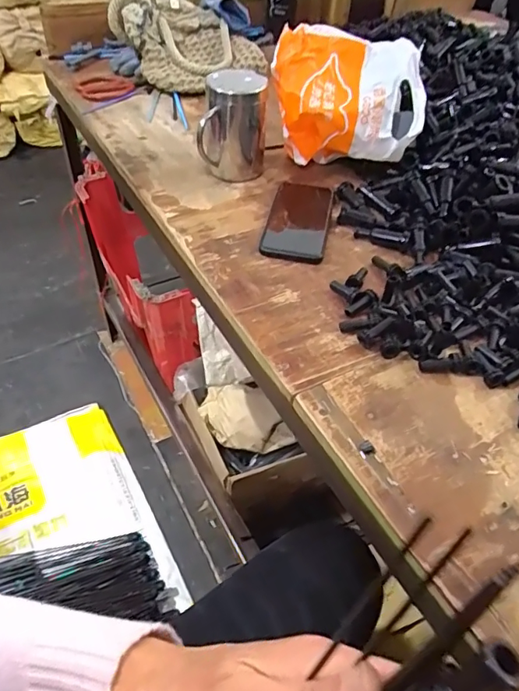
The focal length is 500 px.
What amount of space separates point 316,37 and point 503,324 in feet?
1.415

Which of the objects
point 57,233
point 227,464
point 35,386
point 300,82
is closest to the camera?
point 300,82

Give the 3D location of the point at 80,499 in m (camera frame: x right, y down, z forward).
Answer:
(-0.395, 0.341, 1.104)

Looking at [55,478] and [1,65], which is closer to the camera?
[55,478]

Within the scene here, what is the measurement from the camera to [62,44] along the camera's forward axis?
2.927 feet

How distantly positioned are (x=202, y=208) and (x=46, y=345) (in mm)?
928

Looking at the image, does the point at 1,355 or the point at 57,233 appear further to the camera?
the point at 57,233

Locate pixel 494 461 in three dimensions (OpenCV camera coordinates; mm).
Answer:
(191, 94, 406)

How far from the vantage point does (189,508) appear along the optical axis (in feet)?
3.710

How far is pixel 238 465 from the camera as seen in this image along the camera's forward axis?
99.6cm

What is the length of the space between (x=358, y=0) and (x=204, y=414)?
1013 mm

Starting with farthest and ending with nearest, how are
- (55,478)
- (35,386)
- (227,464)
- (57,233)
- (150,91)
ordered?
(57,233) > (35,386) > (55,478) > (227,464) > (150,91)

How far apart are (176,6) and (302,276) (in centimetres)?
68.4

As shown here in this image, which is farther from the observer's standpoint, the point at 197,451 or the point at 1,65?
the point at 1,65

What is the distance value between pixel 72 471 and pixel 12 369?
373mm

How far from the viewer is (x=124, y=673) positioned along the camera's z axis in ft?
0.732

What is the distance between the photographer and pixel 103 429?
3.992 feet

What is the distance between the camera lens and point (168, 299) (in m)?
0.870

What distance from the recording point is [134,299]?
0.959 m

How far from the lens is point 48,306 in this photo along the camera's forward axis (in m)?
1.554

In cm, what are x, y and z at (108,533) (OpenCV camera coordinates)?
(-32.3, 40.4, 107.3)

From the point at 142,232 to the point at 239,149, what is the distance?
502 millimetres

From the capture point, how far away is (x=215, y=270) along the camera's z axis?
550 millimetres
